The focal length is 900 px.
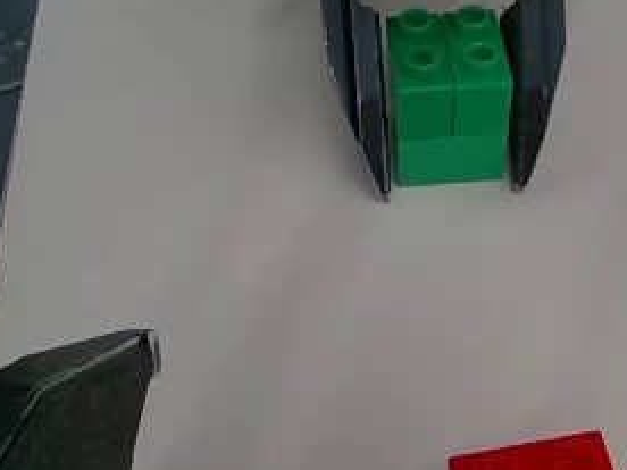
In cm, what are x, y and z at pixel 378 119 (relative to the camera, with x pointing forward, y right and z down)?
(24.6, 1.8, -3.1)

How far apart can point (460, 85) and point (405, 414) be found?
8.4cm

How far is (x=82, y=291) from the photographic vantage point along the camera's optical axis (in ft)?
0.81

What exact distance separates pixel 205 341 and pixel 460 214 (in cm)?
7.7

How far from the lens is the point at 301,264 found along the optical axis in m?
0.24

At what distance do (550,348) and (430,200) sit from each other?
0.06 metres

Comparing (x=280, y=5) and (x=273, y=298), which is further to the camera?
(x=280, y=5)

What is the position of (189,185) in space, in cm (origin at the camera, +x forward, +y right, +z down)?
(26.6, -3.5, -1.4)

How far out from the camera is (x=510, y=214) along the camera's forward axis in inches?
9.75

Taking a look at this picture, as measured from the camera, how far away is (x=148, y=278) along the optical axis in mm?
247

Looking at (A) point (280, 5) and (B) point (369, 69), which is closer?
(B) point (369, 69)

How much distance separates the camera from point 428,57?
0.768 feet

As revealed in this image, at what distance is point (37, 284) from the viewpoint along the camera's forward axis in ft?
0.82

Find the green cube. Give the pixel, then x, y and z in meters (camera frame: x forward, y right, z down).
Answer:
[448, 103], at (0.232, 0.035, -0.034)

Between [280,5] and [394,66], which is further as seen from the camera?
[280,5]

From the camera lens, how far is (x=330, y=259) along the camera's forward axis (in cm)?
24.4

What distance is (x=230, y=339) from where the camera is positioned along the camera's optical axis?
231 mm

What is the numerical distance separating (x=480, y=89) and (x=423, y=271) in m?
0.05
